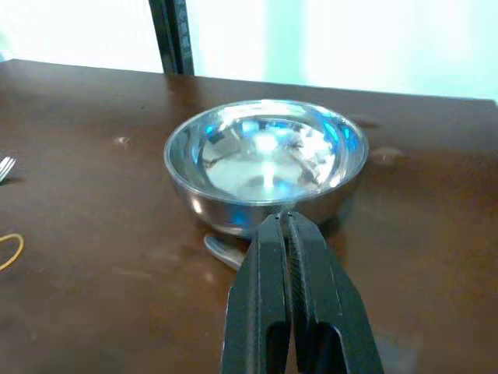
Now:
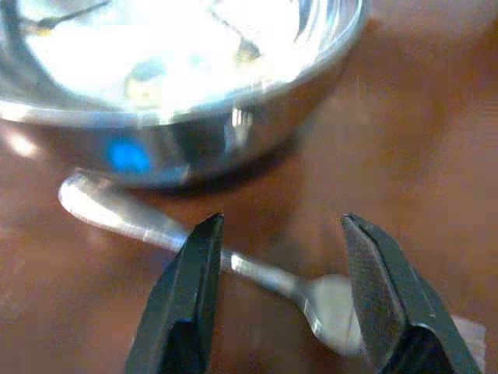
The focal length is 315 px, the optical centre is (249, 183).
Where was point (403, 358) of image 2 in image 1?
on the gripper
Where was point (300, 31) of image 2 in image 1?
[330, 177]
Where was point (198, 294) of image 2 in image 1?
on the gripper
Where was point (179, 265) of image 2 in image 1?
on the gripper
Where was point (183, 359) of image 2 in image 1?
on the gripper
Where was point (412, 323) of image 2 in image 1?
on the gripper
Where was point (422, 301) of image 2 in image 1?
on the gripper
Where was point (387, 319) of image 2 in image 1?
on the gripper
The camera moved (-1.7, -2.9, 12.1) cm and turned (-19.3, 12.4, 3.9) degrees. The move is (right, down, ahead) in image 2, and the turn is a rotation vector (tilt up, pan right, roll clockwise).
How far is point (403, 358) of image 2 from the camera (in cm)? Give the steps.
Same point in image 1: it moves with the camera, so can't triangulate
Depth by eye ≈ 6.8 cm
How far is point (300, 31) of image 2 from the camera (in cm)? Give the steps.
Same point in image 1: (330, 177)
Lens distortion: small
Corrected for the turn = (330, 177) rotated by (19.3, -12.4, -3.9) degrees = (258, 64)
Disparity in x = 258 - 300 = -42 px
Pixels from centre = 258 - 249 = 9 px
Depth = (focal length × move right - pixels from centre × move ahead) / disparity = (315 × (-1.7) - 9 × 12.1) / (-42) = (-535.5 - 108.9) / (-42) = -644.4 / (-42) = 15.3 cm
